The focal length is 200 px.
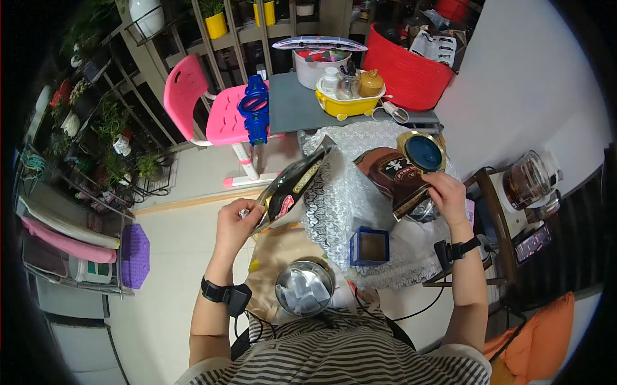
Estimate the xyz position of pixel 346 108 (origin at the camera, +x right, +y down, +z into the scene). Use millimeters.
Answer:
(106, -295, 637)

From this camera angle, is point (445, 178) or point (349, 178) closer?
point (445, 178)

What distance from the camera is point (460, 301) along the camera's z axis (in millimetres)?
276

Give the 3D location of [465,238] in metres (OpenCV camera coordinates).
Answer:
(0.313, 0.093, 0.319)

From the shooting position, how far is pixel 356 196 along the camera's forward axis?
0.568m

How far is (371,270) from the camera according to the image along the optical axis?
0.473 meters

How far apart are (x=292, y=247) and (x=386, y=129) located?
522 millimetres

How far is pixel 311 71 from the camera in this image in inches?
26.04

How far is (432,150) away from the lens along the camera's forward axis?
0.590 metres

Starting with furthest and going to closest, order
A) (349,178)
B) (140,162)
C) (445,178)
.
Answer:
(140,162) → (349,178) → (445,178)

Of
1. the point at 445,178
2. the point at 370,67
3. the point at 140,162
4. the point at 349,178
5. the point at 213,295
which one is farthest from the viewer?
the point at 140,162

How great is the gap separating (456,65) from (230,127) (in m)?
0.919

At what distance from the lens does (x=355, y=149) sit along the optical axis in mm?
630

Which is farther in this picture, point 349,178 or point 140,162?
point 140,162

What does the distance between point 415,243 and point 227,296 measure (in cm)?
46.4

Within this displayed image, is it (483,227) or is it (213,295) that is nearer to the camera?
(213,295)

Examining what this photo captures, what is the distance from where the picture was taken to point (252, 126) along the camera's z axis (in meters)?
0.685

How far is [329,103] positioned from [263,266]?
56.5 cm

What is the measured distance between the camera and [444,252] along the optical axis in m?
0.366

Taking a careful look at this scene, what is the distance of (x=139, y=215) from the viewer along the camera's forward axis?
1.047 m

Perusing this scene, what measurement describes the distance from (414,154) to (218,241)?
601mm

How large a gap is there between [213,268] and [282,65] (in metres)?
1.968

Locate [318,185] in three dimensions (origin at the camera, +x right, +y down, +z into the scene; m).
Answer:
(0.006, -0.023, 0.571)
